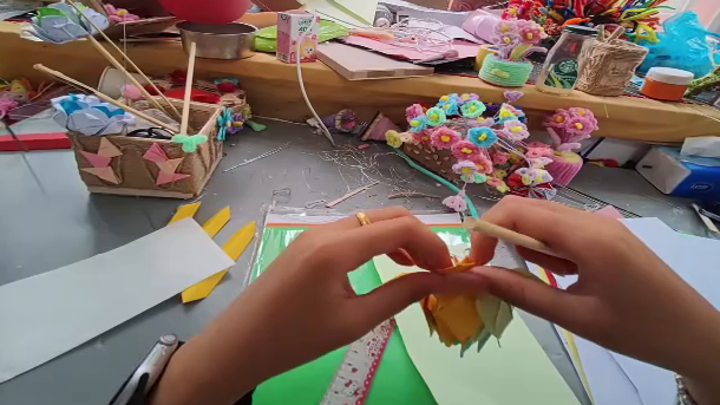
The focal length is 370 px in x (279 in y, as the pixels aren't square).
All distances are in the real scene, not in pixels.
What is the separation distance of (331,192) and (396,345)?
0.212m

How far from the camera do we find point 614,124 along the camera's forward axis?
0.528 metres

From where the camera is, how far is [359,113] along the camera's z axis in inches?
22.51

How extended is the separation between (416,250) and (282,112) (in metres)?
0.483

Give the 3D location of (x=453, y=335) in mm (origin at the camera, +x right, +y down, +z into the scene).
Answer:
(45, 78, 199)

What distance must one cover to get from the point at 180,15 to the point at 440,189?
455 millimetres

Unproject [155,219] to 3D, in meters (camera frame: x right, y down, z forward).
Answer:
(-0.190, 0.015, 0.399)

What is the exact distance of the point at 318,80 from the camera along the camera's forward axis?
505 mm

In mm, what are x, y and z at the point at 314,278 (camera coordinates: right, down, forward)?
(-17, 38, 172)

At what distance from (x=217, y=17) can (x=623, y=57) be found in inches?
22.39

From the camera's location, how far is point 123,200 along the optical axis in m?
0.417

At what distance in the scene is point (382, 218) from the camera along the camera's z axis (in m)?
0.191

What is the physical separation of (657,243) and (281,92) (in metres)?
0.574

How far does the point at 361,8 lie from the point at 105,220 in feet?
2.231

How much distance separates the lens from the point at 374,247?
0.578ft

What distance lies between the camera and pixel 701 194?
0.517 metres

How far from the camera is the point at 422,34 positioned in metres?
0.645

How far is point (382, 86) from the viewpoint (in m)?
0.496
